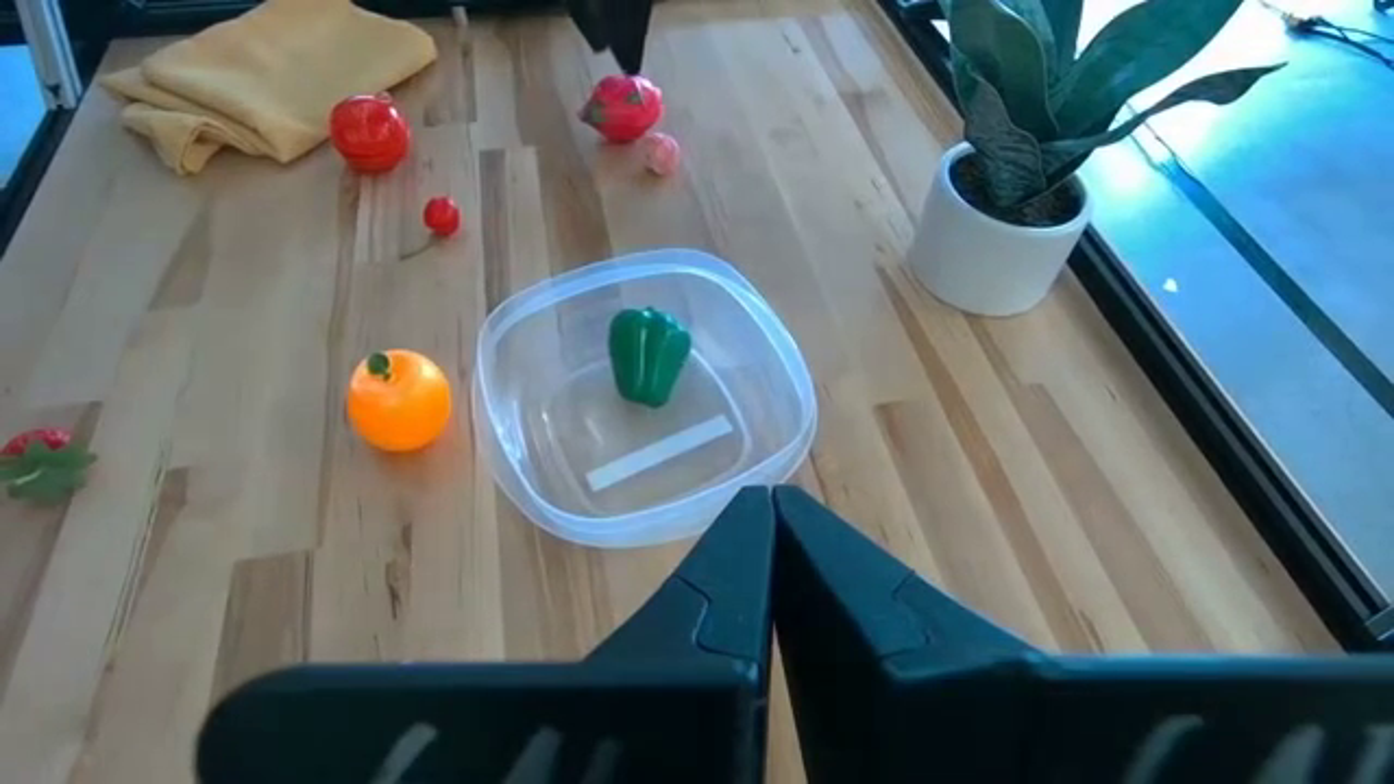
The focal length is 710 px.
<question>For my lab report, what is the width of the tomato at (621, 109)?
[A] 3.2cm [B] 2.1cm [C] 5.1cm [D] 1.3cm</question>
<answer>C</answer>
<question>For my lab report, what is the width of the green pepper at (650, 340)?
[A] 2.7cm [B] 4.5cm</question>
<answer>B</answer>
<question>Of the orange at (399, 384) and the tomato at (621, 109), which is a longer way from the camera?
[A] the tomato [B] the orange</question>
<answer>A</answer>
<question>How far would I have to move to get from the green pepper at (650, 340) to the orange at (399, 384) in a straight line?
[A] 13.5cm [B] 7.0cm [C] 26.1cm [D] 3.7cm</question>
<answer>A</answer>
